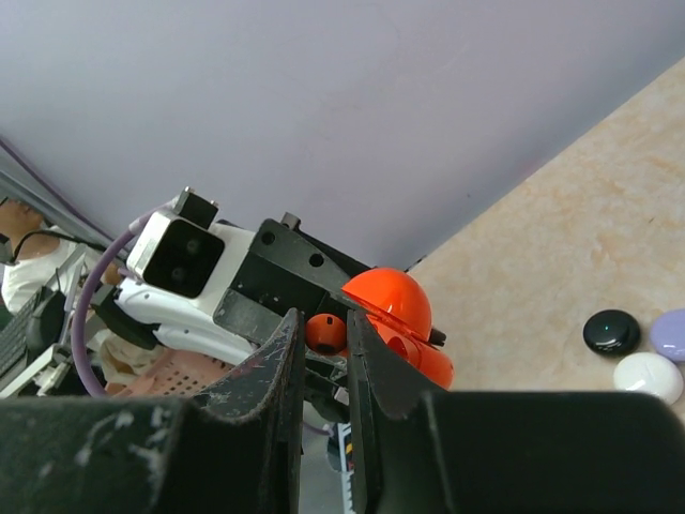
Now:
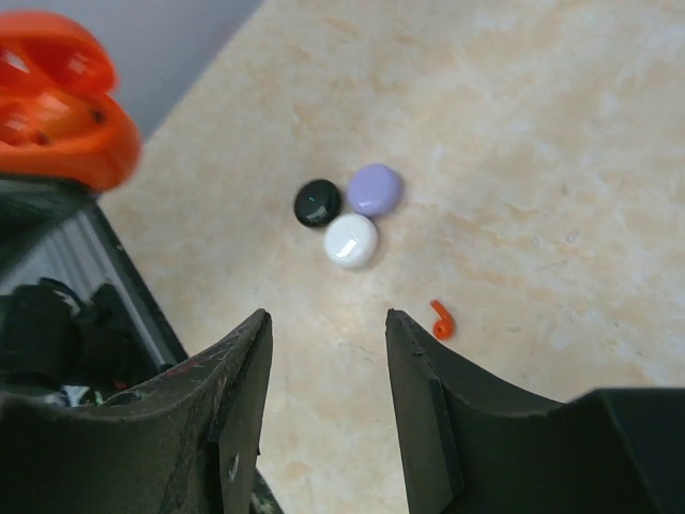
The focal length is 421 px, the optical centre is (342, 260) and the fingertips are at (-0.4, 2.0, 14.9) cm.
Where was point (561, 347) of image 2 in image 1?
out of view
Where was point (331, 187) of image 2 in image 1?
[630, 321]
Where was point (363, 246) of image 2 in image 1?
[662, 389]
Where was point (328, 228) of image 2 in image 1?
[620, 360]
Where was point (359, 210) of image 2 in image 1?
[662, 352]
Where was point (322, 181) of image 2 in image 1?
[620, 312]
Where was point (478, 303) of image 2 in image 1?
out of view
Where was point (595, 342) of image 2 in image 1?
out of view
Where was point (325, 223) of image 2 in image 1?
[618, 354]
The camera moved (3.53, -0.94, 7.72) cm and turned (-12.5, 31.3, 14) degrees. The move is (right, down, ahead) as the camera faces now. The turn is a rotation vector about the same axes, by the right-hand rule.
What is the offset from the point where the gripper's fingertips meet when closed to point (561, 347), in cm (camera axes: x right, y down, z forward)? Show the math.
In image 1: out of view, so can't triangulate
Depth: about 28.7 cm
Right of the camera: about 15.1 cm
Down from the camera: about 6.0 cm
From the fingertips = (right, down, depth) - fingertips = (15.1, 6.0, 28.7) - (-0.4, 2.0, 14.9) = (15.5, 4.0, 13.8) cm
Between the fingers? no
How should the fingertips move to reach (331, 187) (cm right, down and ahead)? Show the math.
In image 1: (630, 321)
Lens distortion: small, but the shift is too small to rely on once the turn is undone
Depth: about 39.4 cm
Right of the camera = (x - centre x) * depth / focal length = (331 - 342) * 39.4 / 421 = -1.0 cm
Down from the camera = (y - centre y) * depth / focal length = (187 - 260) * 39.4 / 421 = -6.8 cm
From the fingertips = (right, down, depth) - fingertips = (-1.0, -6.8, 39.4) - (-0.4, 2.0, 14.9) = (-0.6, -8.8, 24.5) cm
Between the fingers? no
